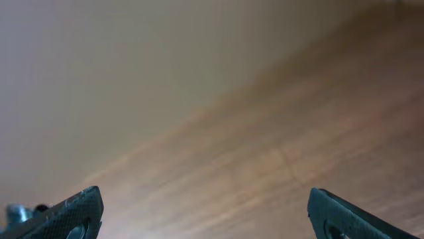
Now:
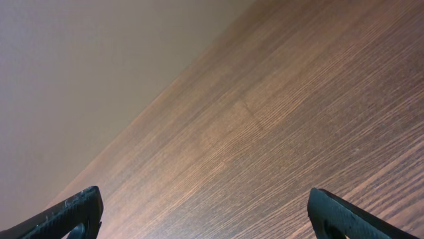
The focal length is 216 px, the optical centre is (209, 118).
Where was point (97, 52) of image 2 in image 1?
[155, 68]
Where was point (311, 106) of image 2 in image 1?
[340, 173]
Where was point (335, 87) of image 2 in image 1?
[362, 164]
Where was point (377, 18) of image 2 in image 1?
[406, 114]
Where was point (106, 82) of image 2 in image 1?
[155, 93]
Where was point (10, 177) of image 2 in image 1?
[51, 155]
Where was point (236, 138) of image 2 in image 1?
[271, 180]
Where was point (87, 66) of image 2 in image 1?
[143, 77]
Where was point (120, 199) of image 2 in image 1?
[154, 202]
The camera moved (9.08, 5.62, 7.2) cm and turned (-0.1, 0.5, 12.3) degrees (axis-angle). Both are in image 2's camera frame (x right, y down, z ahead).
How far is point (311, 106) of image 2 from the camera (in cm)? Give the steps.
Match in image 1: (340, 173)
Lens distortion: small
Corrected for the turn = (340, 173) rotated by (0.1, -0.5, -12.3) degrees = (346, 144)
Parallax in y = 144 - 106 = 38 px
Pixels from centre = 144 - 118 = 26 px
Depth = (focal length · move down - pixels from centre · move ahead) / parallax = (216 · 5.62 - 26 · 7.2) / 38 = (1213.92 - 187.2) / 38 = 1026.72 / 38 = 27.0 cm
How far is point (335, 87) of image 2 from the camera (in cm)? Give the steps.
Match in image 1: (362, 164)
Lens distortion: small
Corrected for the turn = (362, 164) rotated by (0.1, -0.5, -12.3) degrees = (365, 130)
Parallax in y = 130 - 87 = 43 px
Pixels from centre = 130 - 118 = 12 px
Depth = (focal length · move down - pixels from centre · move ahead) / parallax = (216 · 5.62 - 12 · 7.2) / 43 = (1213.92 - 86.4) / 43 = 1127.52 / 43 = 26.2 cm
